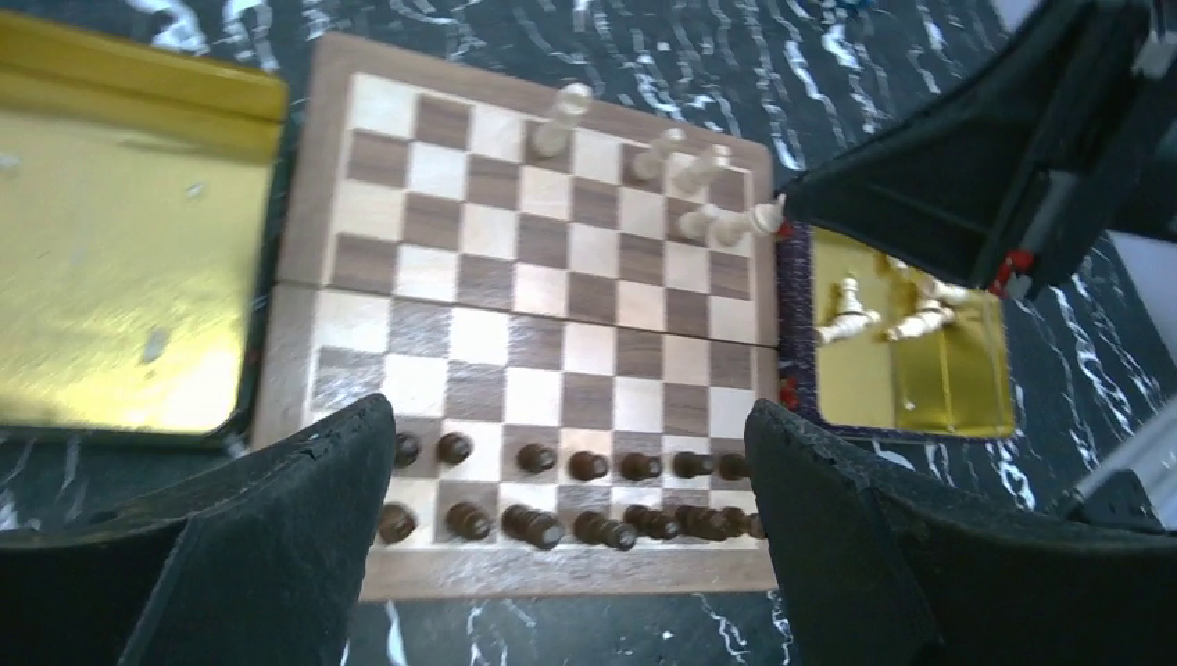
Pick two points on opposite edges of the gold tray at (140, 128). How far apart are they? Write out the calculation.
Physical size: about 17.2 cm
Edges: (126, 431), (143, 45)
Size in the image = sqrt((143 - 126)^2 + (431 - 45)^2) = 386 px
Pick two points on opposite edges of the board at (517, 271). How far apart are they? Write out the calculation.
Physical size: about 28.3 cm
Edges: (513, 595), (520, 81)
Size in the image = sqrt((520 - 513)^2 + (595 - 81)^2) = 514 px
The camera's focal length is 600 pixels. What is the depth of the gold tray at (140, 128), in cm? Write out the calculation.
Depth = focal length * physical size / size in the image = 600 * 17.2 / 386 = 26.7 cm
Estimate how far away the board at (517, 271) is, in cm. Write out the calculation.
Depth = focal length * physical size / size in the image = 600 * 28.3 / 514 = 33.0 cm
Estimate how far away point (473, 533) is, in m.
0.258
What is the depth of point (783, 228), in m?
0.391
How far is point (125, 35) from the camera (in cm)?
30.4
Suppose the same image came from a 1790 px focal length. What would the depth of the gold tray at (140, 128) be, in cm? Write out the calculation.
Depth = focal length * physical size / size in the image = 1790 * 17.2 / 386 = 79.8 cm
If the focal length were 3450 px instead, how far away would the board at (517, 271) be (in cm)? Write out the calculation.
Depth = focal length * physical size / size in the image = 3450 * 28.3 / 514 = 190.0 cm
